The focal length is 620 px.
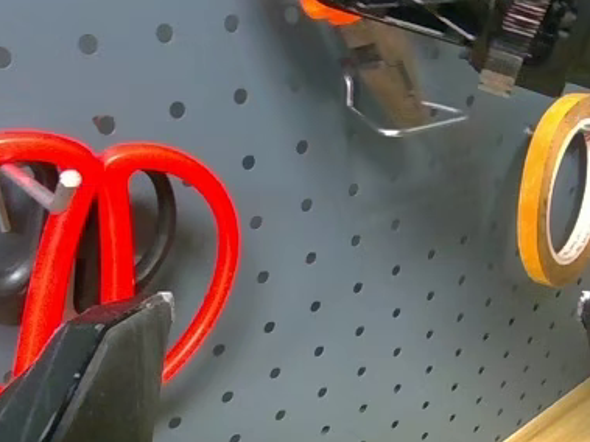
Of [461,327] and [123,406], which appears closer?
[123,406]

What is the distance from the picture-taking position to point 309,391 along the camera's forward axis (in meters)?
0.287

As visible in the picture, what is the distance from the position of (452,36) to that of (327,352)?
0.167m

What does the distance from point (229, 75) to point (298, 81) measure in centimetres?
2.8

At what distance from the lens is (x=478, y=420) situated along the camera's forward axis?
0.384m

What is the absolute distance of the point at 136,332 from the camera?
3.55 inches

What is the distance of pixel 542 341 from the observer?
0.401 meters

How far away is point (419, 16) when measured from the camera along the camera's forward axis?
16.1 centimetres

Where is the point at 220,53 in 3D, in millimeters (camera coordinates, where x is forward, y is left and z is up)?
(215, 25, 57)

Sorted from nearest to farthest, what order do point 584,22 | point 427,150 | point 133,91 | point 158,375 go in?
point 158,375 → point 584,22 → point 133,91 → point 427,150

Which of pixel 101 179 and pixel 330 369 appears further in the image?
pixel 330 369

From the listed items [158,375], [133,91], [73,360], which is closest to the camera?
[73,360]

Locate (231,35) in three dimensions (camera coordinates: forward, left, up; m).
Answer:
(0.215, 0.021, 0.063)

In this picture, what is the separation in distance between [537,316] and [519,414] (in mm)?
77

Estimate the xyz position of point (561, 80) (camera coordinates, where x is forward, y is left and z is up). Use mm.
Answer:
(162, -71, 38)

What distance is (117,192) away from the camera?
17.0cm

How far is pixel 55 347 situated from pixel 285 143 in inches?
6.59

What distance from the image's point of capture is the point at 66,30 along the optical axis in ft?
0.615

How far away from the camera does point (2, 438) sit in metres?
0.065

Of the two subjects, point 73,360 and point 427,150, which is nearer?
point 73,360

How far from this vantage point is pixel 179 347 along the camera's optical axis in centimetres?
21.2

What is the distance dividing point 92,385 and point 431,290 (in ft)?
0.847

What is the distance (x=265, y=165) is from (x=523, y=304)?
0.706 ft
